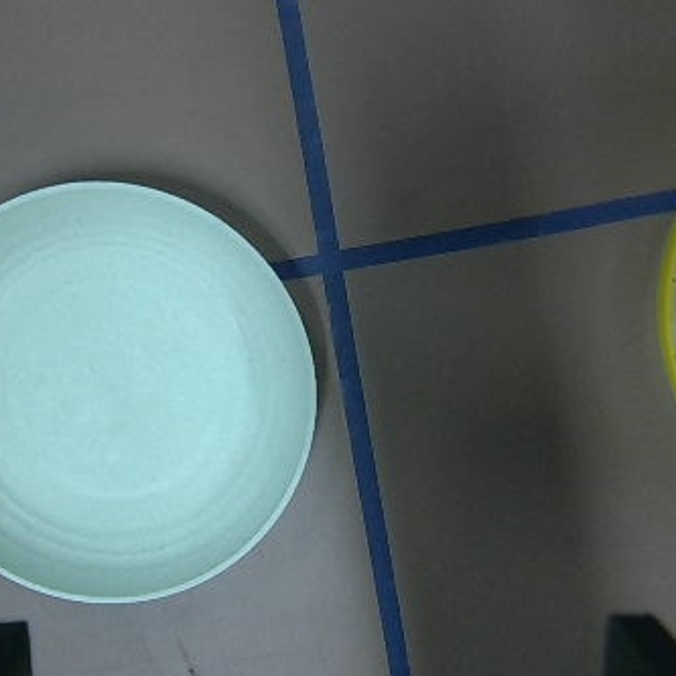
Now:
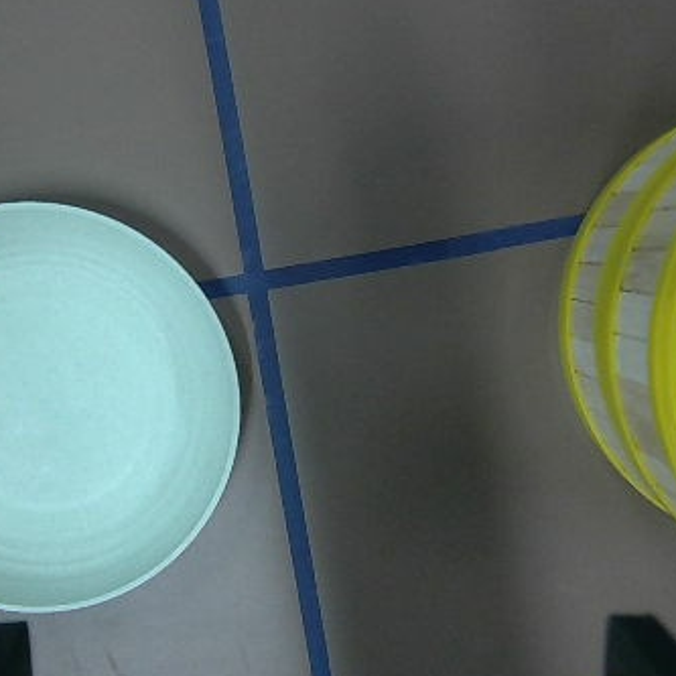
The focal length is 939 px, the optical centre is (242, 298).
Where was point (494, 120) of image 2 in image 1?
[589, 87]
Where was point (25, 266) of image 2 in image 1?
[90, 247]
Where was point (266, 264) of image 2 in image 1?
[342, 244]
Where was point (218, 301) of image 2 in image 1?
[292, 283]
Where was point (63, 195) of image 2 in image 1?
[130, 174]
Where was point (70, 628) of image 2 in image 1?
[139, 618]
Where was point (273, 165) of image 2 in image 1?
[349, 138]
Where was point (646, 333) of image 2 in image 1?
out of view
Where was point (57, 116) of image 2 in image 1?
[122, 89]
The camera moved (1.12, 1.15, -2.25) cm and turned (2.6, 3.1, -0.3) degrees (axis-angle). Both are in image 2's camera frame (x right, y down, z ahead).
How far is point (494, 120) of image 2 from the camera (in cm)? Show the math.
Match in image 1: (589, 87)
Lens distortion: small
Without the rotation = (589, 87) rotated by (-2.6, -3.1, 0.3) degrees = (530, 136)
Parallax in x = 530 - 494 = 36 px
Pixels from centre = 530 - 242 = 288 px
Depth = (focal length × move right - pixels from centre × move ahead) / parallax = (939 × 1.12 - 288 × (-2.25)) / 36 = (1051.68 - (-648)) / 36 = 1699.68 / 36 = 47.2 cm
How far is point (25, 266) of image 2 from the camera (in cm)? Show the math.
Match in image 1: (90, 247)
Lens distortion: small
Without the rotation = (90, 247) rotated by (-2.6, -3.1, 0.3) degrees = (38, 288)
Parallax in y = 288 - 266 = 22 px
Pixels from centre = 288 - 298 = -10 px
Depth = (focal length × move down - pixels from centre × move ahead) / parallax = (939 × 1.15 - (-10) × (-2.25)) / 22 = (1079.85 - 22.5) / 22 = 1057.35 / 22 = 48.1 cm
